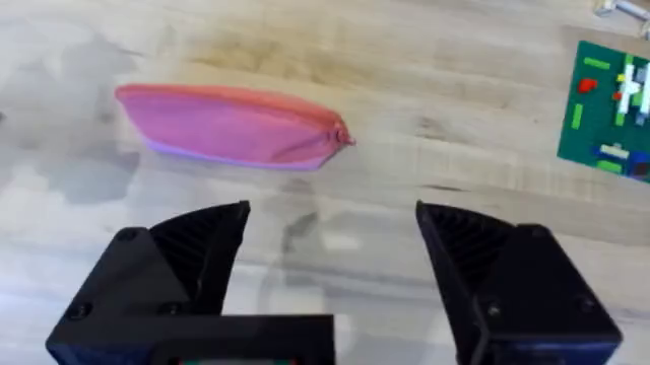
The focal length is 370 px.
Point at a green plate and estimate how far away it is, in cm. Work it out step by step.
Location: (610, 113)
Edges: (602, 169), (625, 52)
Size in the image = sqrt((625 - 602)^2 + (169 - 52)^2) = 119 px
True size: about 15.8 cm
Distance = focal length * true size / size in the image = 370 * 15.8 / 119 = 49.1 cm
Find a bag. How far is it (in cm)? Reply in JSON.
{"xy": [229, 126], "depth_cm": 36.6}
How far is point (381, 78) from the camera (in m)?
0.459
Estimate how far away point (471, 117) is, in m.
0.458
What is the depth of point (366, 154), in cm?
44.5
